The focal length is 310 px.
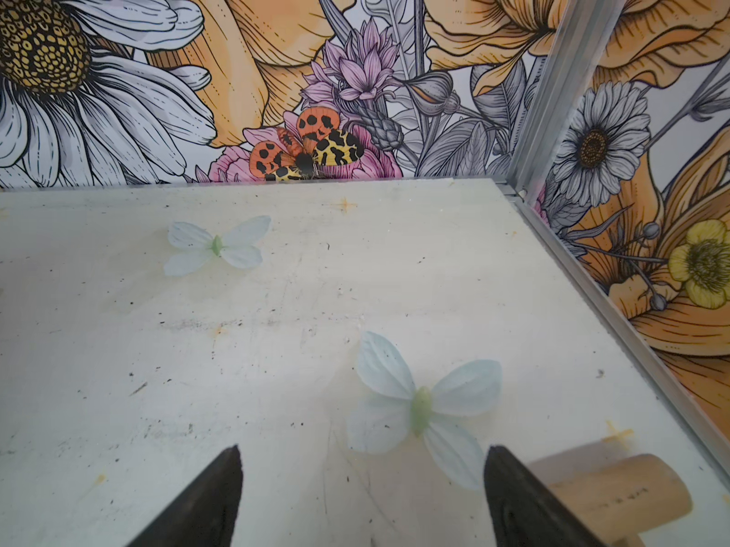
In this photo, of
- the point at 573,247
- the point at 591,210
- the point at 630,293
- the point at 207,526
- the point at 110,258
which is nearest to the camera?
the point at 207,526

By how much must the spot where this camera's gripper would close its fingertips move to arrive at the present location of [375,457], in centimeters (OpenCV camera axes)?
(0.7, 4.7, 8.5)

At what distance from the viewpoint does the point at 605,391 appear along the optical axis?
8.33 inches

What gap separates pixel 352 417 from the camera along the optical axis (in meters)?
0.19

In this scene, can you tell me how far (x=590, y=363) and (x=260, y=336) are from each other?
0.821 ft

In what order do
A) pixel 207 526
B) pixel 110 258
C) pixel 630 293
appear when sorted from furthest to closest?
pixel 630 293 > pixel 110 258 > pixel 207 526

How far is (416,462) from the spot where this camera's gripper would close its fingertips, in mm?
102

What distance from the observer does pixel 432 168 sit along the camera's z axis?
0.46 m

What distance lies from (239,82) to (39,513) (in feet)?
1.25

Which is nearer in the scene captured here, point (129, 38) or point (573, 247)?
point (129, 38)

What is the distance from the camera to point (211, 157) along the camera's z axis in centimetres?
40.8

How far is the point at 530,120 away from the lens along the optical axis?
415 millimetres

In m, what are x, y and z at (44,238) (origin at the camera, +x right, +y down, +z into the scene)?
(-0.321, -0.033, 0.307)

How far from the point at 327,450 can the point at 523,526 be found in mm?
131

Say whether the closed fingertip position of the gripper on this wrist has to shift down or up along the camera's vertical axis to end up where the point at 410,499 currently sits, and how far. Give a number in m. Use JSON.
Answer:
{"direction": "down", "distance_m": 0.061}

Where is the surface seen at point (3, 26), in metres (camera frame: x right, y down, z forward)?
(-0.348, -0.223, 0.307)

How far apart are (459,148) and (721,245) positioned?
0.927 feet

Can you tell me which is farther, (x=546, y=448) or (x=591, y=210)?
(x=591, y=210)

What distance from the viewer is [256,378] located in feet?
0.69

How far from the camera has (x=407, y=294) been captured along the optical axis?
270 millimetres

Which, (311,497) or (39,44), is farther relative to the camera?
(39,44)

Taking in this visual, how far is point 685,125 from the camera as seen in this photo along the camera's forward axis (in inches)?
10.57

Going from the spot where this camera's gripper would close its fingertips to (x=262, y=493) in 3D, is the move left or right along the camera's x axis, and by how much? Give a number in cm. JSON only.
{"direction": "left", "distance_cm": 5.5}

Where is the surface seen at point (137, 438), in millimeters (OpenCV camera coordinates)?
(-138, 94, 179)

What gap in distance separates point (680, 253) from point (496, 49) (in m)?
0.27

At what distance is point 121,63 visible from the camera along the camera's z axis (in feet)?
1.10

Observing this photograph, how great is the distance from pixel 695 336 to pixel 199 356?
404mm
